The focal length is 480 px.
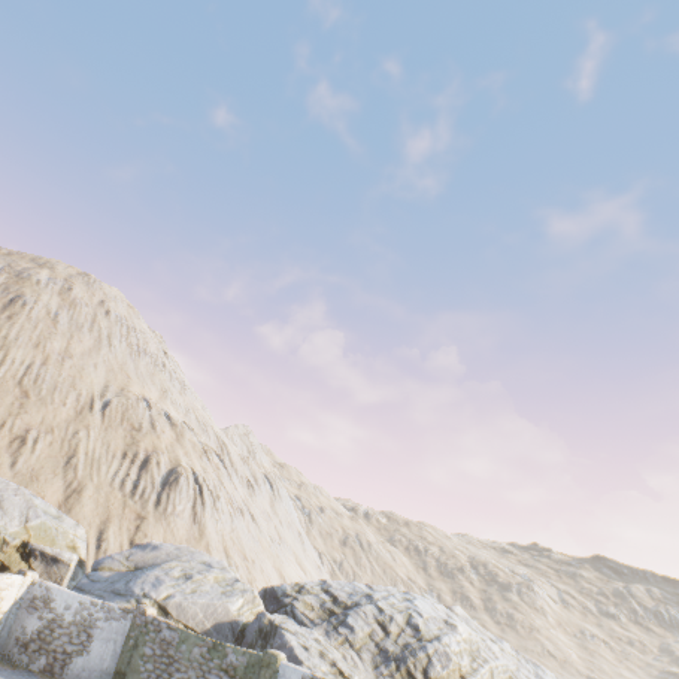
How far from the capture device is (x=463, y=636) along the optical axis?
27.3 m

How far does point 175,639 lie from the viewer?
63.1ft

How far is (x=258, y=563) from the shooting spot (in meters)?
53.4

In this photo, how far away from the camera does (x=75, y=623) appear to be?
2015 centimetres

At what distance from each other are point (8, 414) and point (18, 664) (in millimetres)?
36186

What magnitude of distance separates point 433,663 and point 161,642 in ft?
41.5

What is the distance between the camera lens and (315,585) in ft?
96.8

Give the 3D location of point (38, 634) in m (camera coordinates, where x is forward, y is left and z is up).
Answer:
(19.95, 13.00, -12.66)

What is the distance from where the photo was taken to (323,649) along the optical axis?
21.4 m

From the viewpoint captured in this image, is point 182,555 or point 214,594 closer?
point 214,594

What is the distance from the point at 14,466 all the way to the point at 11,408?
9.37 m

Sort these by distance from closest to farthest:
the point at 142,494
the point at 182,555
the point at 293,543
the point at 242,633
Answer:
the point at 242,633
the point at 182,555
the point at 142,494
the point at 293,543

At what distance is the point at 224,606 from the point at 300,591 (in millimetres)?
6443

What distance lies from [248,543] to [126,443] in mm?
18394

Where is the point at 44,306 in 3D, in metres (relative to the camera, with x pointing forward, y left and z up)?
(68.16, 45.03, 4.94)

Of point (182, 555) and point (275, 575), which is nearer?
point (182, 555)

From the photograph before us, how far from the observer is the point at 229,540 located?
5143 centimetres

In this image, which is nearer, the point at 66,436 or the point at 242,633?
the point at 242,633

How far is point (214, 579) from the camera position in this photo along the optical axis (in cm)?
2505

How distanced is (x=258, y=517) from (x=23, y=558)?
46.7m

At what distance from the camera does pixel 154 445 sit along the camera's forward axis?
188 ft

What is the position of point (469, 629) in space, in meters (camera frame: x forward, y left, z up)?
(29.08, -7.19, -16.49)

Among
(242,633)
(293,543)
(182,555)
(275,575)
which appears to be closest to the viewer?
(242,633)
